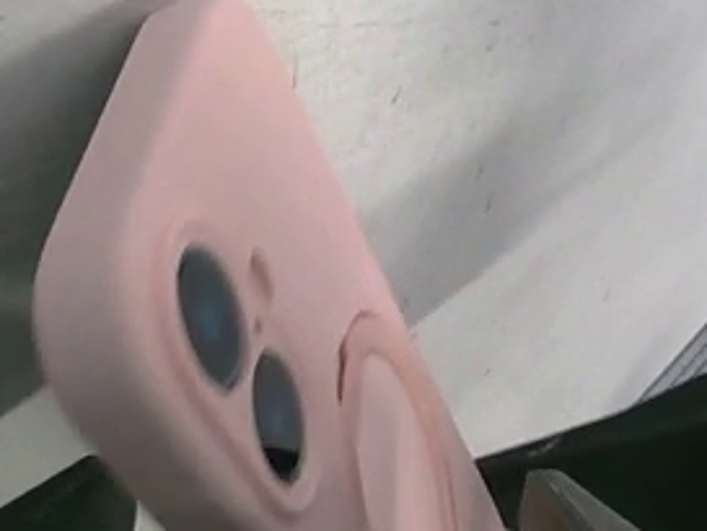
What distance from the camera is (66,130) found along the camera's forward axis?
14.2cm

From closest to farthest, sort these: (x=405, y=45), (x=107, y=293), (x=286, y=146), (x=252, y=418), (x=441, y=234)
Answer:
1. (x=107, y=293)
2. (x=252, y=418)
3. (x=286, y=146)
4. (x=405, y=45)
5. (x=441, y=234)

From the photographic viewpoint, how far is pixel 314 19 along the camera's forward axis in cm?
17.7

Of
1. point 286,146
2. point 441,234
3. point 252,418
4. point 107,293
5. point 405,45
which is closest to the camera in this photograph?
point 107,293

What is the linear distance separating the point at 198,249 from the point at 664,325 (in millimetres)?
470

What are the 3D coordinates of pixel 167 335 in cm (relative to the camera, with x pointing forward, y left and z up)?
(10.5, 1.9, -0.7)

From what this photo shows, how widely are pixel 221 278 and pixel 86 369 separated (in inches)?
1.00

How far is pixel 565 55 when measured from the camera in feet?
0.897

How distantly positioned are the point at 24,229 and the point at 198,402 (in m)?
0.050

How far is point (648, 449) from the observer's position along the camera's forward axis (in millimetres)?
212

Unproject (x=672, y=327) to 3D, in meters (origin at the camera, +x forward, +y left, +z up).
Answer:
(0.566, -0.177, -0.035)

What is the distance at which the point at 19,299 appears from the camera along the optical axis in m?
0.147

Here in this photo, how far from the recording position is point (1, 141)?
0.133 m

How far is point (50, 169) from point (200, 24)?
0.029 m

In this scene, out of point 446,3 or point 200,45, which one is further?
point 446,3

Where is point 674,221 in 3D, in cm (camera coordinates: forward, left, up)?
(45.6, -14.3, 1.9)

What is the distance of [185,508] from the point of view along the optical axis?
0.111m

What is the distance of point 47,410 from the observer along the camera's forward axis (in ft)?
0.534

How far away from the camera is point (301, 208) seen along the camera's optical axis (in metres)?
0.155

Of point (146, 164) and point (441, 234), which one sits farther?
point (441, 234)

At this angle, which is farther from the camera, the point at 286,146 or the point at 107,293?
the point at 286,146

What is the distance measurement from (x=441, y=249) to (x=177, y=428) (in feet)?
0.540

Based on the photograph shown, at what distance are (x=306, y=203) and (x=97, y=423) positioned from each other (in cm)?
6.4
